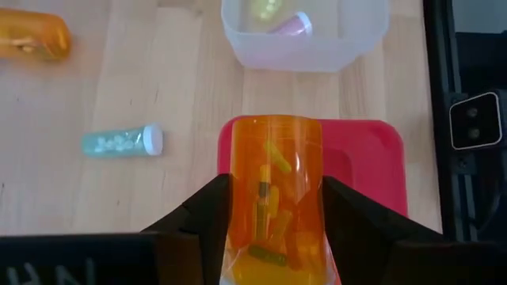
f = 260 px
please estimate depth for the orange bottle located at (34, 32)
The distance between the lens and the orange bottle located at (34, 32) is 220 millimetres.
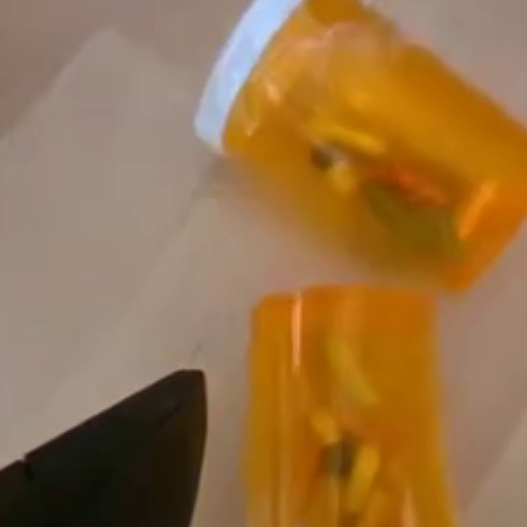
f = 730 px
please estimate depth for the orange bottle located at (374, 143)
The distance between the lens and the orange bottle located at (374, 143) is 151 millimetres.
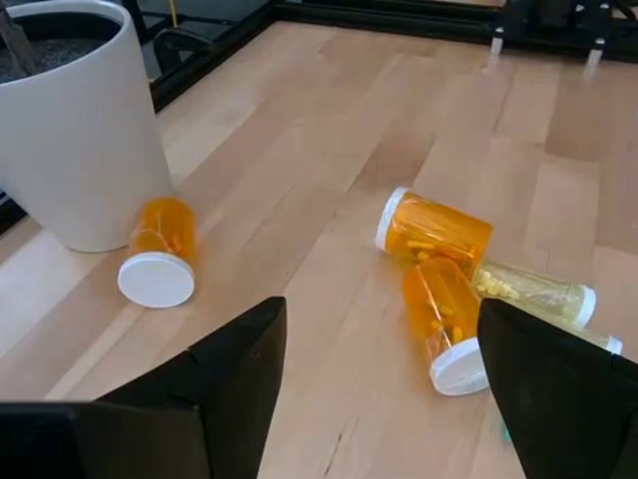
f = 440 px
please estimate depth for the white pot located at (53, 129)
The distance between the lens and the white pot located at (53, 129) is 247 millimetres.
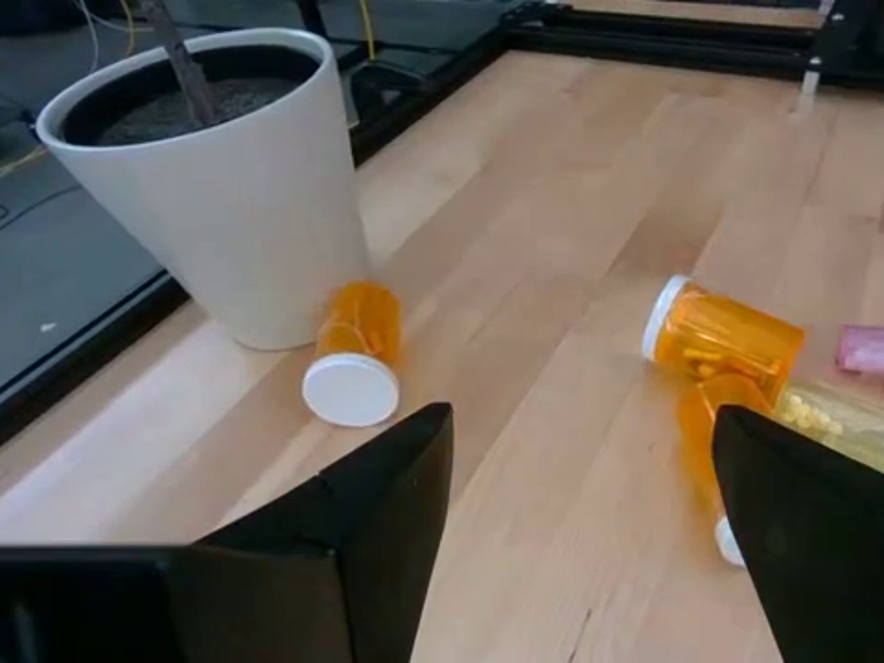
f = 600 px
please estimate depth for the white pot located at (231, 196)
The distance between the lens and the white pot located at (231, 196) is 265 millimetres.
